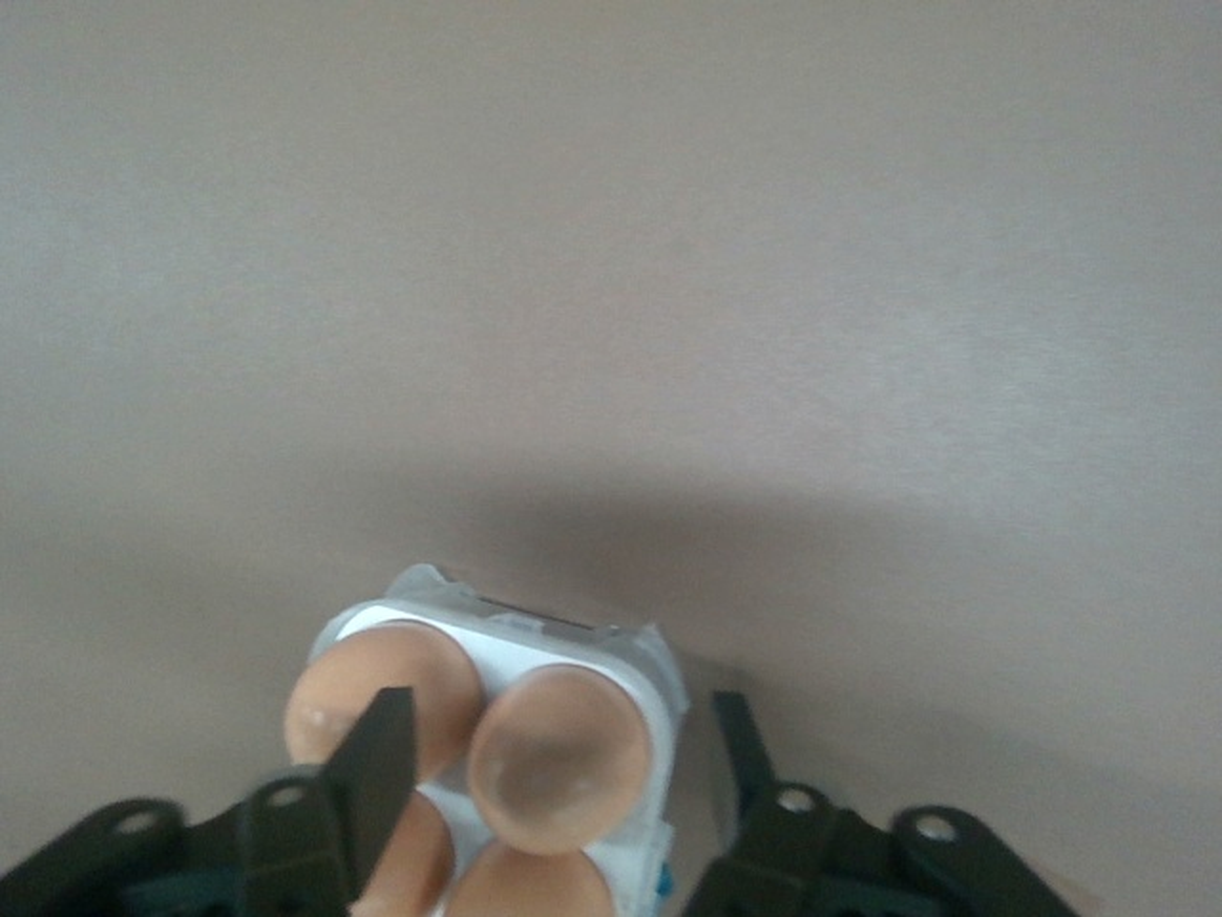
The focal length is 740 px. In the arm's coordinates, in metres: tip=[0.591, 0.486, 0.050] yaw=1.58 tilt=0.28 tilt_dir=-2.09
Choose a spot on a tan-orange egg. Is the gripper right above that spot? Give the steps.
Tan-orange egg: pixel (558, 765)
Going straight down, the gripper lands at: (574, 722)
Error right in the image ≈ -0.002 m
Error up in the image ≈ -0.009 m
Image right, in the arm's axes = (cos(yaw), sin(yaw)) = (cos(1.58), sin(1.58)) = (-0.009, 1.000)
Image up, in the arm's axes = (-sin(yaw), cos(yaw)) = (-1.000, -0.009)
Move = error right * image right + error up * image up = -0.002 * (-0.009, 1.000) + (-0.009) * (-1.000, -0.009) = (0.009, -0.002) m
Target = tip + move = (0.591, 0.486) + (0.009, -0.002) = (0.600, 0.484) m
Distance to move = sqrt(0.009^2 + (-0.002)^2) = 0.009 m
Lined up (within 0.02 m)? 0.009 < 0.02, so yes
